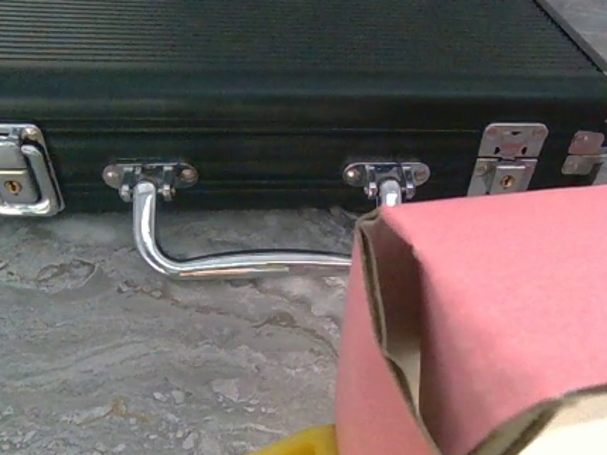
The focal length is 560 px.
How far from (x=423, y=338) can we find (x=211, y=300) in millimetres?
157

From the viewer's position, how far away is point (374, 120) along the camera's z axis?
8.47 inches

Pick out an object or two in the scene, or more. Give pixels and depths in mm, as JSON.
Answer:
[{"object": "handle", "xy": [227, 257], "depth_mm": 216}]

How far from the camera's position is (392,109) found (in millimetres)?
213

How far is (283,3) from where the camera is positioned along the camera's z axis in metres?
0.266

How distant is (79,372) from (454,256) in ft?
0.533

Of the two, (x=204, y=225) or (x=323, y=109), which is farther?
(x=204, y=225)

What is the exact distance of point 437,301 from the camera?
6.1 centimetres

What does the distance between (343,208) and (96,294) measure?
110mm

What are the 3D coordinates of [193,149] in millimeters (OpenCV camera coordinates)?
(-42, -30, 220)

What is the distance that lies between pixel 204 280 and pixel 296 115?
2.89 inches

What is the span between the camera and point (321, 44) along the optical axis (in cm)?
23.4

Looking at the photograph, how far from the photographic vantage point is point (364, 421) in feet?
0.210

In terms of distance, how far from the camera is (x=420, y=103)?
0.697 feet

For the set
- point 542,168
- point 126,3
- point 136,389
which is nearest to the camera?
point 136,389

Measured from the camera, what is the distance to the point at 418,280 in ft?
0.216

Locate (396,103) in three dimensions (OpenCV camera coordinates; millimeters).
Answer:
(36, -47, 212)

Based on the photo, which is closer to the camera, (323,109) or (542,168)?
(323,109)
